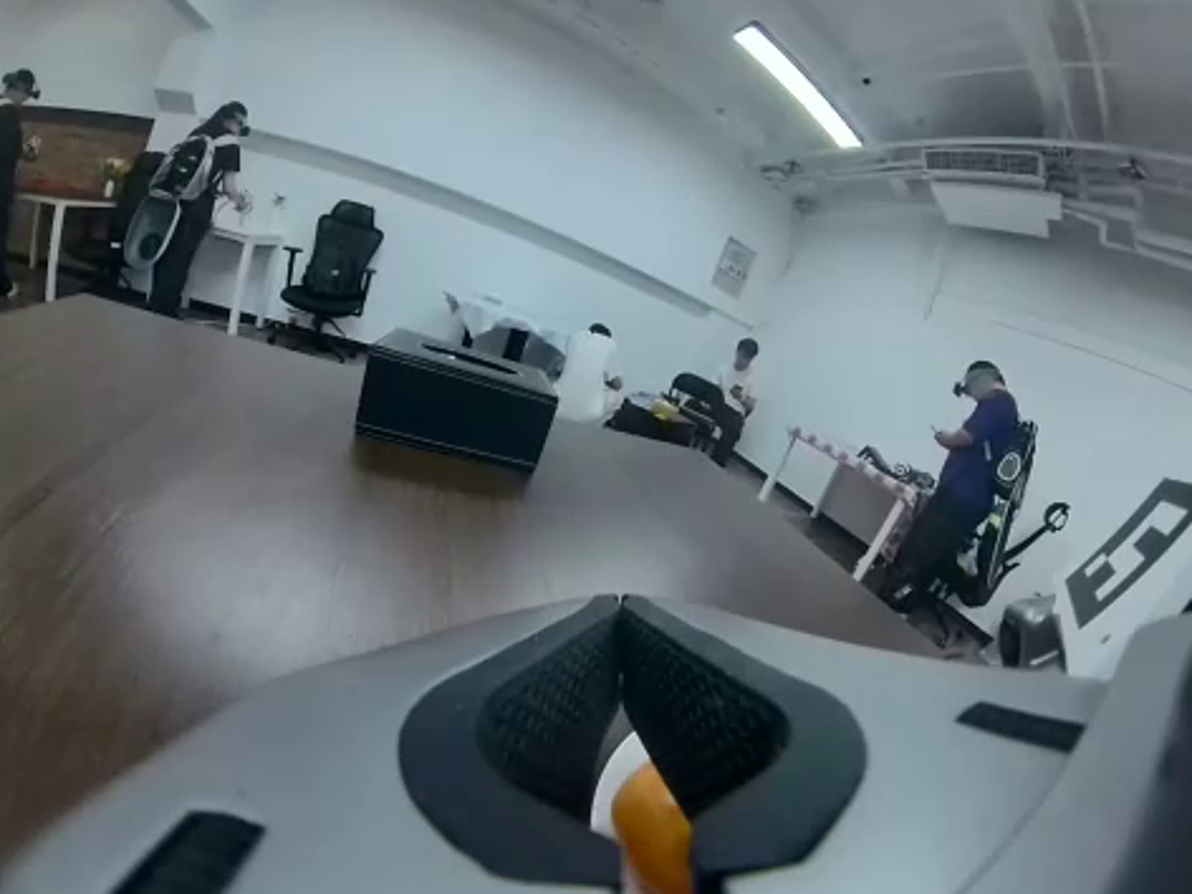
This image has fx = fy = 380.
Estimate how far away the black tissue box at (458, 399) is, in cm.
43.3
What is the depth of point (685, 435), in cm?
287.6
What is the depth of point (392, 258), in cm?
296.2
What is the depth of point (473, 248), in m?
3.220
